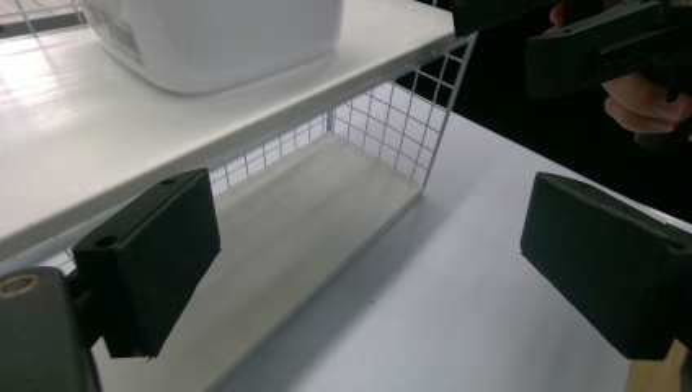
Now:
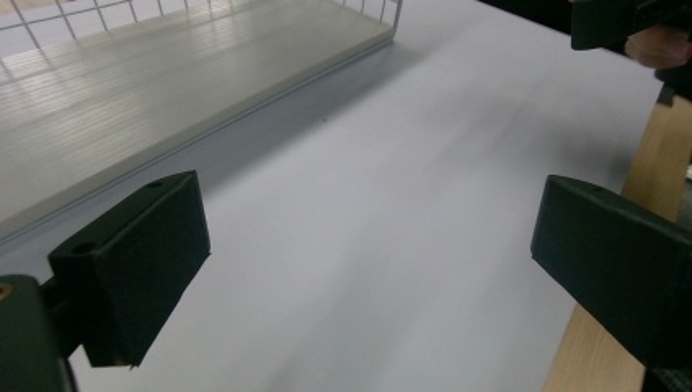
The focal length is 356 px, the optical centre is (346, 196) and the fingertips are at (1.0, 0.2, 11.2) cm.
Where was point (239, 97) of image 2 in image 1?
[302, 293]
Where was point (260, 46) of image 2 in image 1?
[312, 224]
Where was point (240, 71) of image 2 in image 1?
[298, 259]
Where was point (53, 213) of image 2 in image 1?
out of view
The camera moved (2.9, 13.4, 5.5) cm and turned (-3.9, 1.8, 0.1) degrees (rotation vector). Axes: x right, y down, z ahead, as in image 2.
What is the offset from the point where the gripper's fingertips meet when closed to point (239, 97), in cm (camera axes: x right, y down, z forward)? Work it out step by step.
Same point in image 1: (302, 293)
Lens distortion: small
With the camera's turn undone = (302, 293) rotated by (3.9, -1.8, -0.1) degrees = (292, 268)
Parallax in y = 268 - 97 = 171 px
Pixels from centre = 268 - 196 = 72 px
Depth = (focal length · move down - pixels from centre · move ahead) / parallax = (356 · 13.4 - 72 · 5.5) / 171 = (4770.4 - 396) / 171 = 4374.4 / 171 = 25.6 cm
Right of the camera = (x - centre x) · depth / focal length = (239 - 346) · 25.6 / 356 = -7.7 cm
Down from the camera = (y - centre y) · depth / focal length = (97 - 196) · 25.6 / 356 = -7.1 cm
Offset = (right, down, depth) - fingertips = (-7.7, -7.1, 25.6) - (1.0, 0.2, 11.2) = (-8.7, -7.3, 14.4) cm
Between the fingers? no
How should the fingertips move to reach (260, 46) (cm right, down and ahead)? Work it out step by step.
Same point in image 1: (312, 224)
Lens distortion: small
With the camera's turn undone = (312, 224) rotated by (3.9, -1.8, -0.1) degrees = (301, 200)
Parallax in y = 200 - 46 = 154 px
Pixels from centre = 200 - 196 = 4 px
Depth = (focal length · move down - pixels from centre · move ahead) / parallax = (356 · 13.4 - 4 · 5.5) / 154 = (4770.4 - 22) / 154 = 4748.4 / 154 = 30.8 cm
Right of the camera = (x - centre x) · depth / focal length = (260 - 346) · 30.8 / 356 = -7.4 cm
Down from the camera = (y - centre y) · depth / focal length = (46 - 196) · 30.8 / 356 = -13.0 cm
Offset = (right, down, depth) - fingertips = (-7.4, -13.0, 30.8) - (1.0, 0.2, 11.2) = (-8.4, -13.2, 19.6) cm
Between the fingers? no
